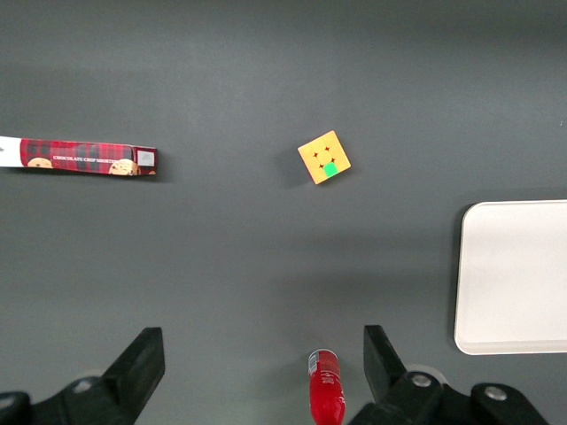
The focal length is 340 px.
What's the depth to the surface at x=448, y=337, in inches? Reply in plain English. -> Roughly 23.2 inches.
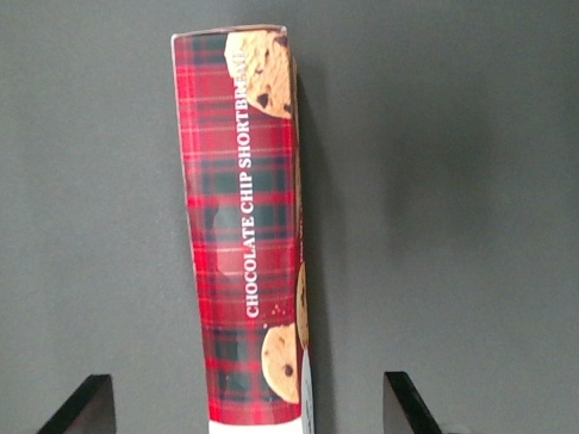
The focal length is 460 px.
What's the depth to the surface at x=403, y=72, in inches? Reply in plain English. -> Roughly 9.4 inches.
